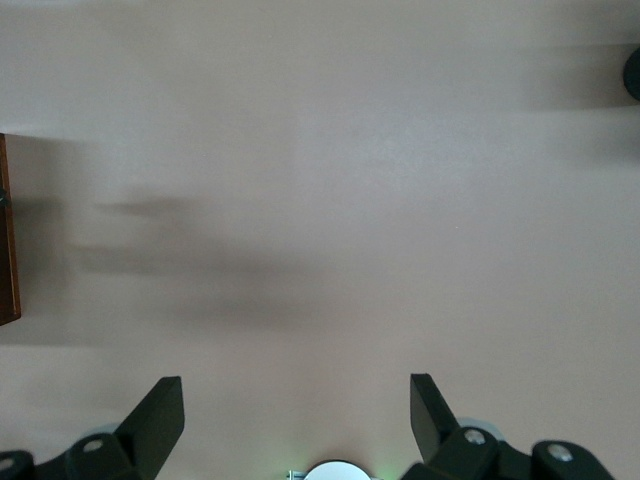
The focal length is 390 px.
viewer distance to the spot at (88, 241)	0.72m
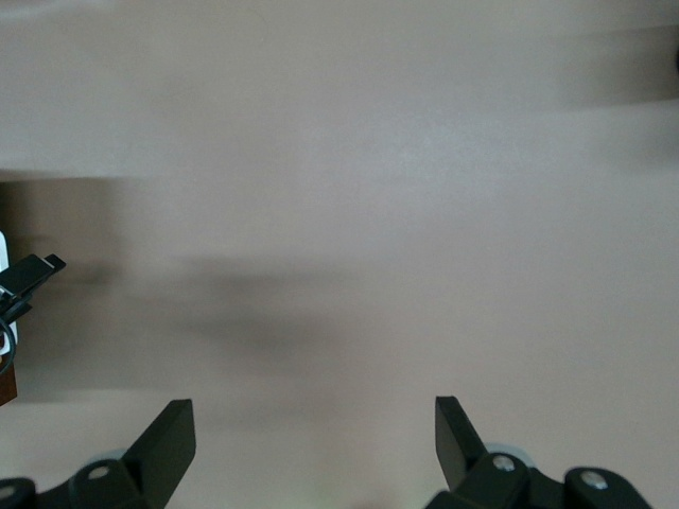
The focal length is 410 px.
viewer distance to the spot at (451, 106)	0.59m
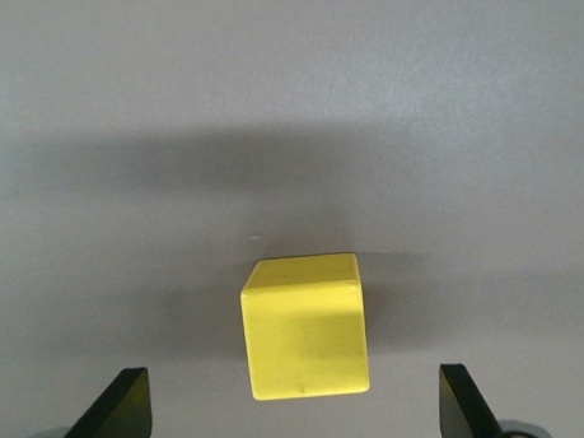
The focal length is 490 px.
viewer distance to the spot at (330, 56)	0.23m
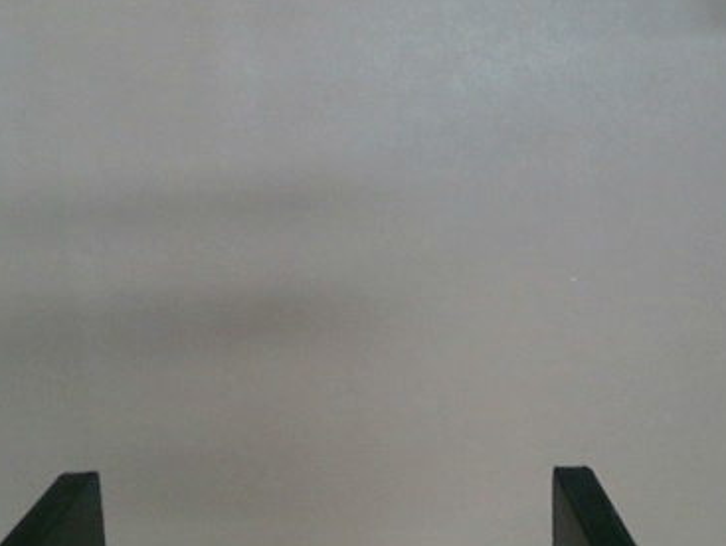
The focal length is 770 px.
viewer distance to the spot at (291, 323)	0.65m
